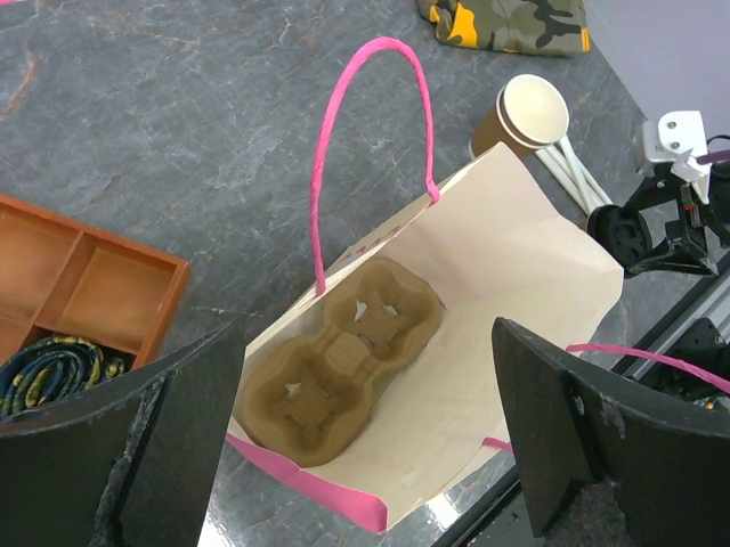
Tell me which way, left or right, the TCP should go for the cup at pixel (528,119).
Right
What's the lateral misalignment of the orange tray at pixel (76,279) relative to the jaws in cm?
Left: 26.5 centimeters
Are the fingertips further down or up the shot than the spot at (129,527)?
Up
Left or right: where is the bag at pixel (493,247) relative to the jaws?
Right
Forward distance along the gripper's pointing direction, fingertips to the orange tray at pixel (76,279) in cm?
17.2 centimeters
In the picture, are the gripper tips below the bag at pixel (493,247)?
Yes
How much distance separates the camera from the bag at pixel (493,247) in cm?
32.8 centimeters
